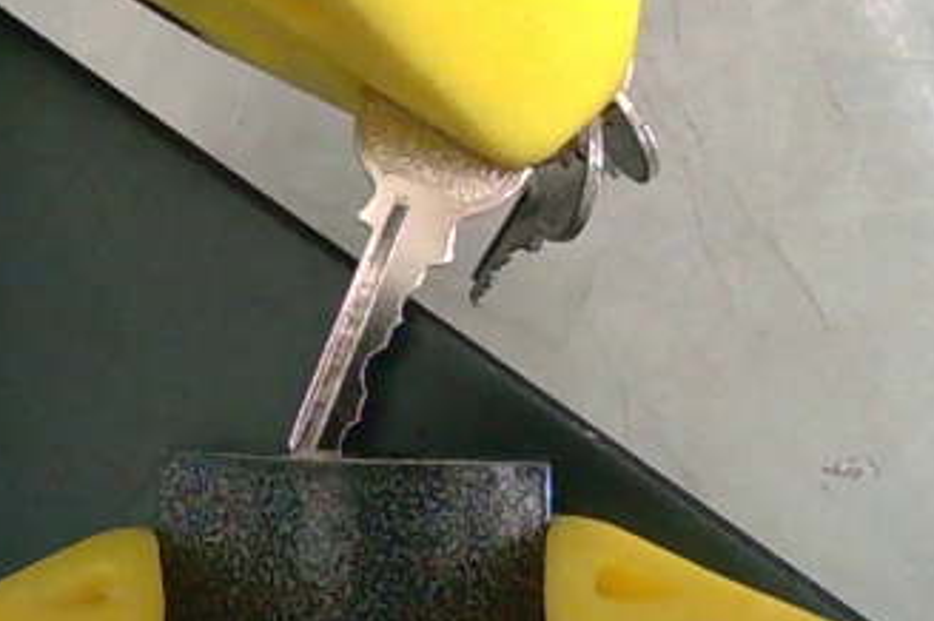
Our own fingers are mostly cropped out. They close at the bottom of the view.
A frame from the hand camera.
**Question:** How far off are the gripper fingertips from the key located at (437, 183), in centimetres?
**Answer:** Around 3.5 cm, I'd say.

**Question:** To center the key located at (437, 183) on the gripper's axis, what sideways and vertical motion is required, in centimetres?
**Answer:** Shift 0.7 cm to the right and 2.9 cm up.

